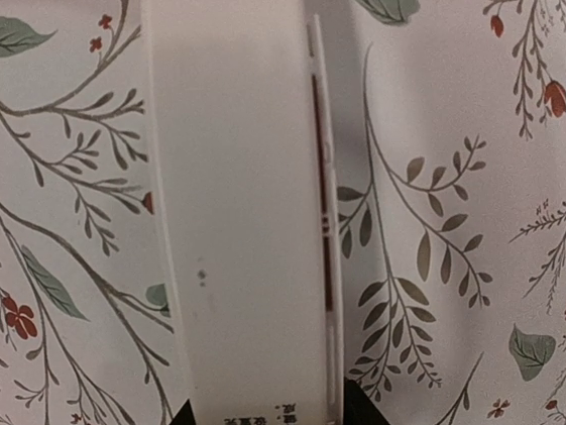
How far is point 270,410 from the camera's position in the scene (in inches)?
2.48

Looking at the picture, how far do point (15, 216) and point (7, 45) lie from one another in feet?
0.169

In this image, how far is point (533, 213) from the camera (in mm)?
88

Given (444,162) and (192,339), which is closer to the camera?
(192,339)

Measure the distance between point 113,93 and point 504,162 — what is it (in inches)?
4.23

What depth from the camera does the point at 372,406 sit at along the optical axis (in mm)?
74

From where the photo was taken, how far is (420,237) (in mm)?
87

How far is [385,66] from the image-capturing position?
0.256ft

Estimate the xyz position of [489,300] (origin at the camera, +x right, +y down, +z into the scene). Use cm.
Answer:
(6.5, 2.7, 9.2)

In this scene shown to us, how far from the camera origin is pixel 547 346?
0.098 metres

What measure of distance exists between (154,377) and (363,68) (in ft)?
0.342

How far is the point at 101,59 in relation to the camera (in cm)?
7.4

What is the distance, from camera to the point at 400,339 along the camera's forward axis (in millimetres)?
93

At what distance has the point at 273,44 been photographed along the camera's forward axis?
0.052 meters

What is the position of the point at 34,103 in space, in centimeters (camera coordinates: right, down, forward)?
(-6.8, -3.1, 7.5)

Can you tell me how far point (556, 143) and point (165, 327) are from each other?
13.1 cm

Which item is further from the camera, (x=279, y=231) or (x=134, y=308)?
(x=134, y=308)

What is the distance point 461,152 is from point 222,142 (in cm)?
6.5

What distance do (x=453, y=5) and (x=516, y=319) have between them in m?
0.100

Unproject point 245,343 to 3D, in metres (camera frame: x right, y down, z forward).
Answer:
(-0.007, 0.024, 0.060)
